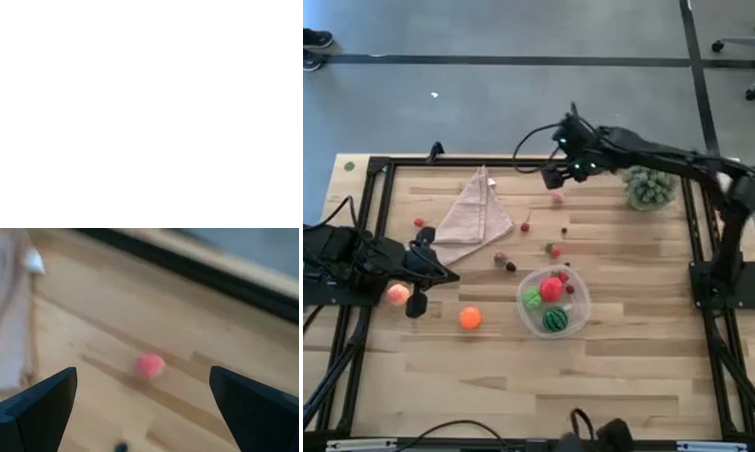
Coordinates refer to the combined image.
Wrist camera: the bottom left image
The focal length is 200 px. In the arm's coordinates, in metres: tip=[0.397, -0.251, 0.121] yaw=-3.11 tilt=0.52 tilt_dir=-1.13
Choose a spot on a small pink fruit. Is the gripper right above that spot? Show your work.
Small pink fruit: pixel (149, 365)
Where the gripper would land: (161, 370)
Offset right in the image ≈ -0.013 m
Offset up in the image ≈ 0.005 m
Image right, in the arm's axes = (cos(yaw), sin(yaw)) = (cos(-3.11), sin(-3.11)) = (-1.000, -0.032)
Image up, in the arm's axes = (-sin(yaw), cos(yaw)) = (0.032, -1.000)
Move = offset right * image right + offset up * image up = -0.013 * (-1.000, -0.032) + 0.005 * (0.032, -1.000) = (0.013, -0.005) m
Goal = tip + move = (0.397, -0.251) + (0.013, -0.005) = (0.410, -0.256) m
Length of the move = sqrt(0.013^2 + (-0.005)^2) = 0.014 m
Lined up (within 0.02 m)? 0.014 < 0.02, so yes
